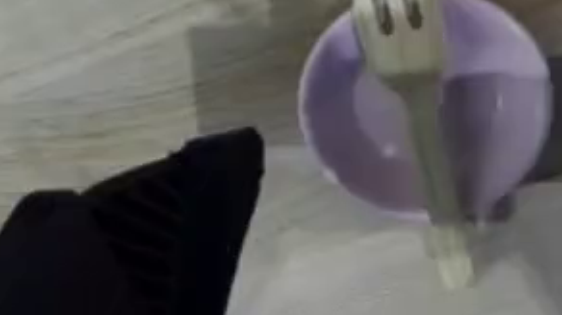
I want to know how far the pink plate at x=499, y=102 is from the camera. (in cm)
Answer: 21.4 cm
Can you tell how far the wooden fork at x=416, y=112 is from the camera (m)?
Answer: 0.212 m
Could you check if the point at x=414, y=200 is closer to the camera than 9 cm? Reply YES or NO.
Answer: NO
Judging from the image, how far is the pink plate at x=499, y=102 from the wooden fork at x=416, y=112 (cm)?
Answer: 2.8 cm
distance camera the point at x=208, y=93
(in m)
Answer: 0.238 m
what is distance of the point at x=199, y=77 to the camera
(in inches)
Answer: 9.3 in
